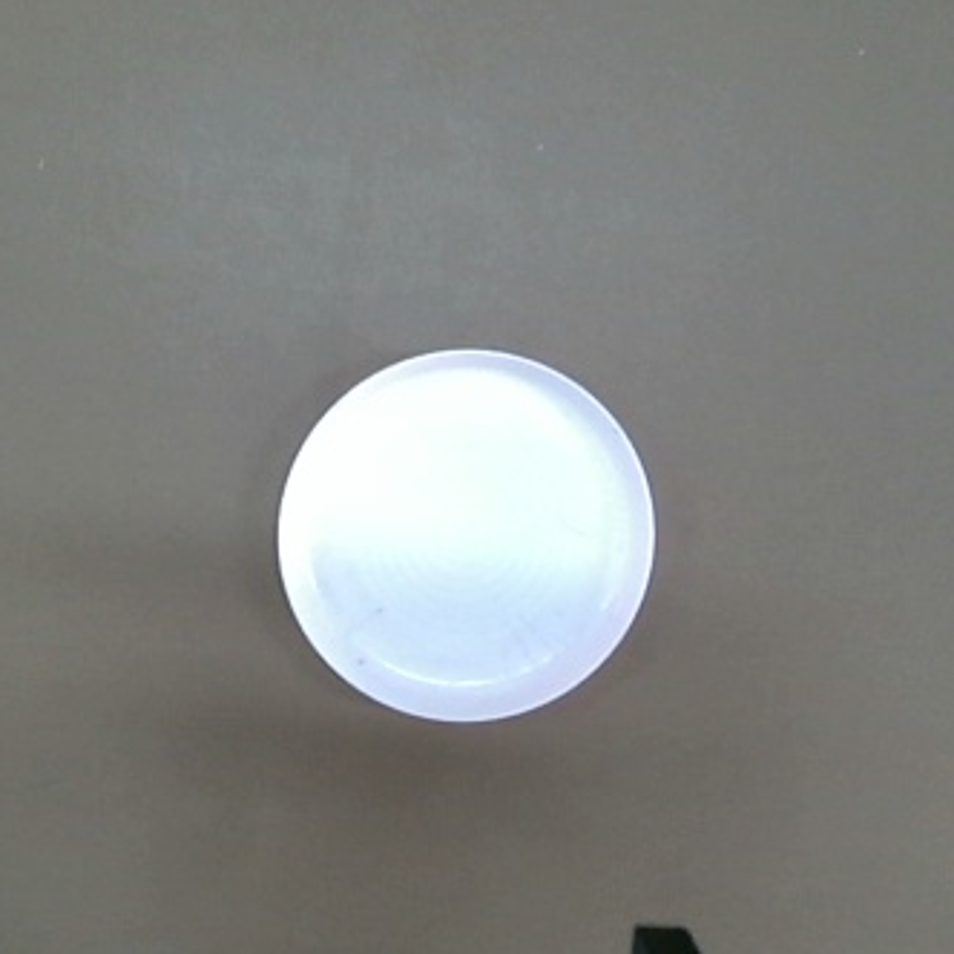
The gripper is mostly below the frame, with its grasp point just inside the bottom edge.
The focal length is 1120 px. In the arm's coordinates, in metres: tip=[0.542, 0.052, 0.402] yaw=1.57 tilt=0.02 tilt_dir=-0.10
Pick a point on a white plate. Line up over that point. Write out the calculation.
White plate: at (466, 535)
Where the gripper would land: (361, 563)
Error right in the image ≈ 0.053 m
Error up in the image ≈ 0.013 m
Image right, in the arm's axes = (cos(yaw), sin(yaw)) = (cos(1.57), sin(1.57)) = (0.001, 1.000)
Image up, in the arm's axes = (-sin(yaw), cos(yaw)) = (-1.000, 0.001)
Move = error right * image right + error up * image up = 0.053 * (0.001, 1.000) + 0.013 * (-1.000, 0.001) = (-0.013, 0.053) m
New position = tip + move = (0.542, 0.052) + (-0.013, 0.053) = (0.529, 0.105) m
Distance to move = sqrt((-0.013)^2 + 0.053^2) = 0.055 m
Already lined up (within 0.02 m)? 0.055 >= 0.02, so no
